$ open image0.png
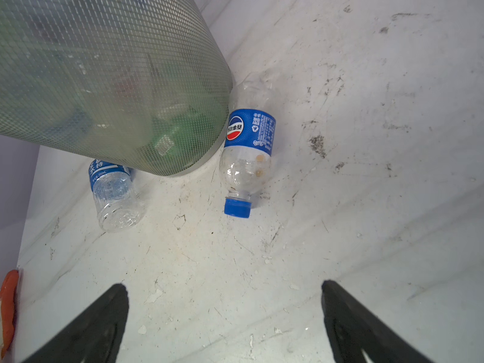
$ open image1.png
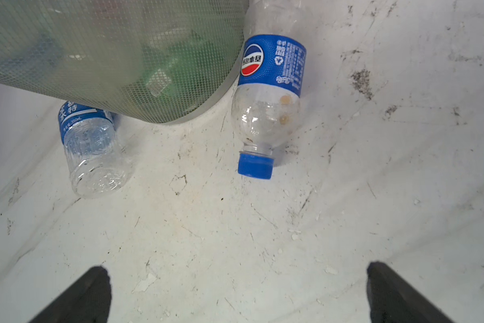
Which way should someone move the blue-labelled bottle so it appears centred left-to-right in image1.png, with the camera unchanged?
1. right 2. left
1
